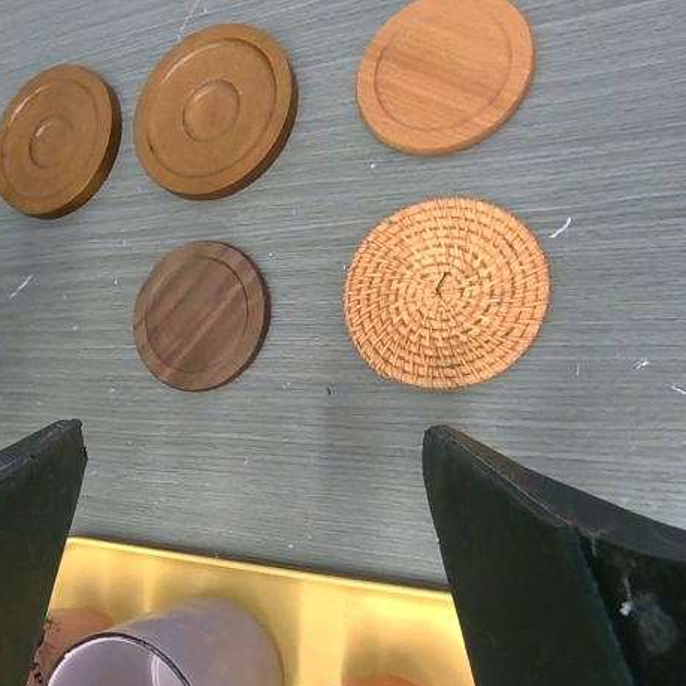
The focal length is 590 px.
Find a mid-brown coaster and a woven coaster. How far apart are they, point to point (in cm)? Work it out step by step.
Mid-brown coaster: at (444, 73), depth ≈ 30.3 cm
Woven coaster: at (449, 277), depth ≈ 29.0 cm
Gap across the image ≈ 10.8 cm
Depth gap = 30.3 - 29.0 = 1.3 cm
Straight-line distance = √(gap across the image² + depth gap²) = √(10.8² + 1.3²) = 10.9 cm
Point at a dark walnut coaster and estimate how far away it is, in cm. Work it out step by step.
Position in the image: (202, 313)
Opposite edges: (149, 368), (253, 264)
Size in pixels = √((253 - 149)² + (368 - 264)²) = 147 px
True size ≈ 8.9 cm
Depth = focal length × true size / size in pixels = 590 × 8.9 / 147 = 35.7 cm
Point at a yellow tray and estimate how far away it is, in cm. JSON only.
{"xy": [338, 628], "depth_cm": 29.2}
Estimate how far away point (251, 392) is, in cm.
33.3
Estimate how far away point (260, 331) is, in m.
0.329
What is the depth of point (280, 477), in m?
0.320
